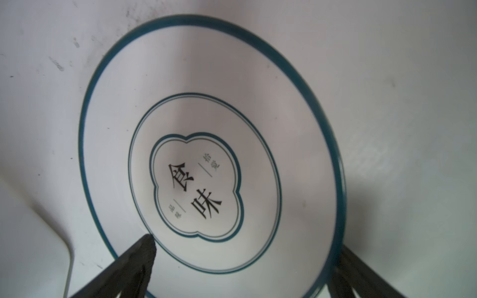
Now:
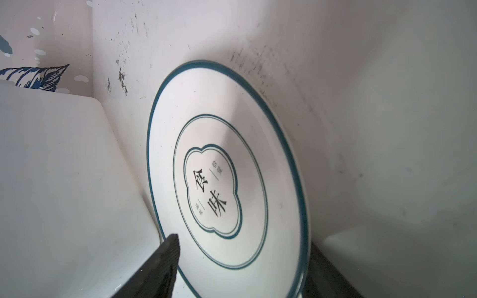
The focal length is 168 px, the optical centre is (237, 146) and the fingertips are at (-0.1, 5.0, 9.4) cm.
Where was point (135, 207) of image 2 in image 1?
[27, 222]
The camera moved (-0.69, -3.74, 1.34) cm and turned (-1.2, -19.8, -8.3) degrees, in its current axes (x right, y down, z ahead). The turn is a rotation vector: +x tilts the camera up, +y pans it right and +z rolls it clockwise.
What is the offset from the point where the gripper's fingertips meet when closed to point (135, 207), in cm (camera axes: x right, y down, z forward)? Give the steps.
In image 1: (27, 222)
Lens distortion: small
Corrected for the turn = (27, 222) rotated by (1.2, 19.8, 8.3) degrees = (129, 179)
Disparity in y = 179 − 207 = -28 px
Pixels from centre = 179 − 146 = 33 px
Depth = (focal length × move down − pixels from centre × move ahead) / disparity = (168 × (-3.74) − 33 × 1.34) / (-28) = (-628.32 − 44.22) / (-28) = -672.54 / (-28) = 24.0 cm
Right of the camera ≈ -14.6 cm
Down from the camera ≈ 8.2 cm
From the fingertips = (right, down, depth) − fingertips = (-14.6, 8.2, 24.0) − (-0.1, 5.0, 9.4) = (-14.5, 3.2, 14.6) cm
If I closed now, would that point be between the fingertips? no
